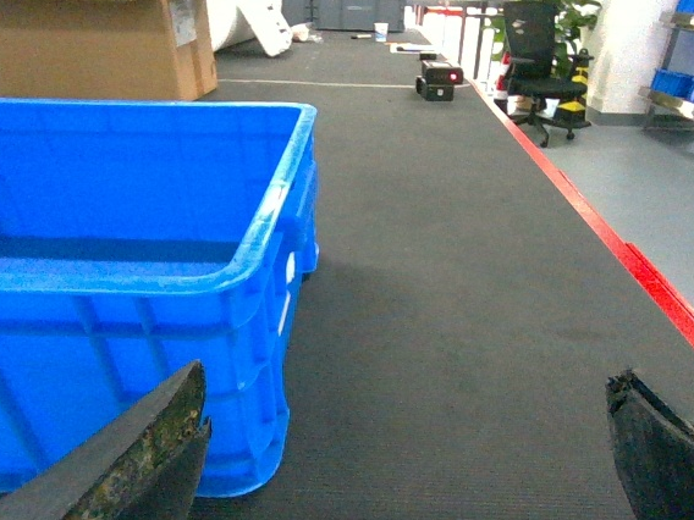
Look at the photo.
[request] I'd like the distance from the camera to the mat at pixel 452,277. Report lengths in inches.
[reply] 21.2 in
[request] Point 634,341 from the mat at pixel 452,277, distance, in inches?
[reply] 7.4 in
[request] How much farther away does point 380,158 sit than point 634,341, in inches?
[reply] 17.8 in
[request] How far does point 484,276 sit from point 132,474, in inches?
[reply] 19.8 in
